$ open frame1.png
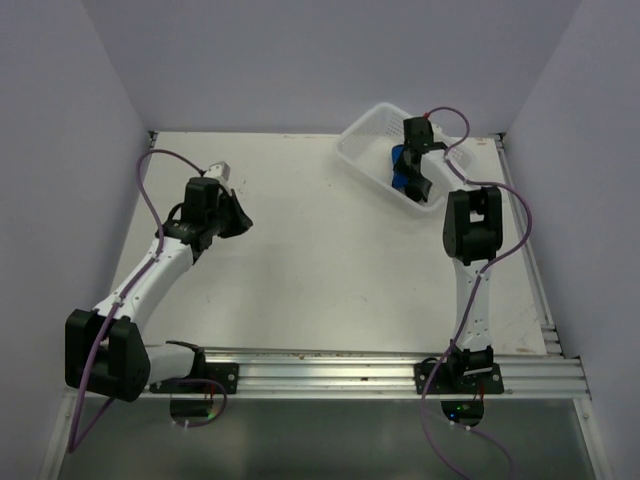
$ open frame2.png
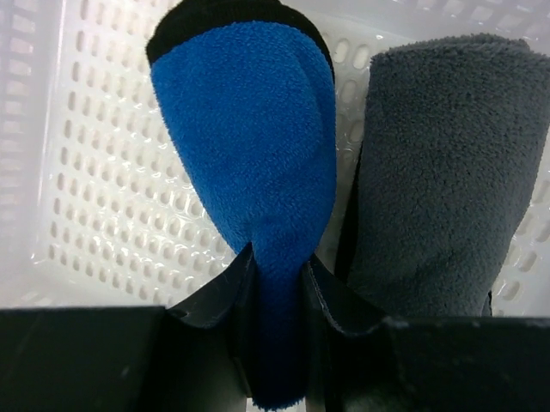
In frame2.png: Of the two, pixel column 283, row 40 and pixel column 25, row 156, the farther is pixel column 25, row 156.
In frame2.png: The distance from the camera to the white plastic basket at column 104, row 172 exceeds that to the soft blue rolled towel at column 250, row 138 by 0.066 m.
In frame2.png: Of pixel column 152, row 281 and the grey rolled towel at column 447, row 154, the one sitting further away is pixel column 152, row 281.
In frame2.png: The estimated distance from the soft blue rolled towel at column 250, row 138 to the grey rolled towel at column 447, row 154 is 0.066 m.
